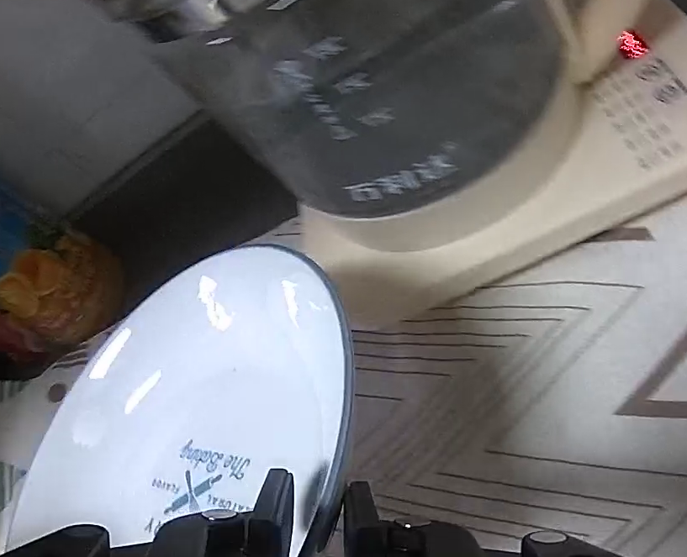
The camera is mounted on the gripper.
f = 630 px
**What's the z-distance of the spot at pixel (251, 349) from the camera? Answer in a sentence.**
In this image, the depth of the spot at pixel (251, 349) is roughly 195 millimeters.

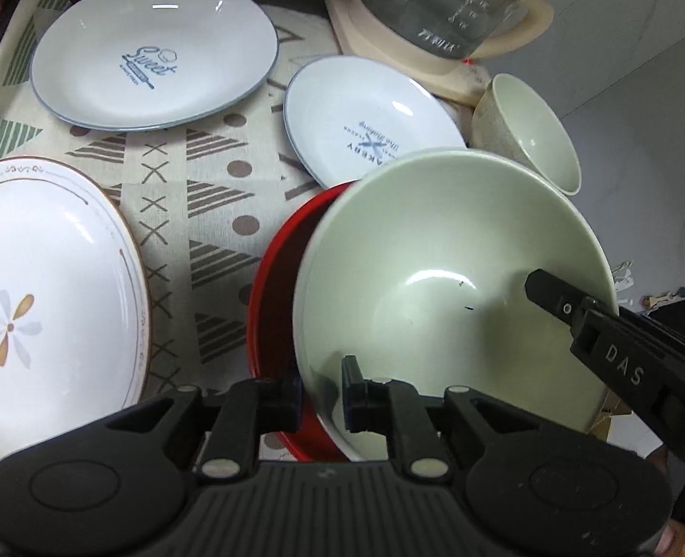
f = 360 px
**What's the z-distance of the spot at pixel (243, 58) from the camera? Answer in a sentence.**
In this image, the depth of the spot at pixel (243, 58) is roughly 237 millimeters.

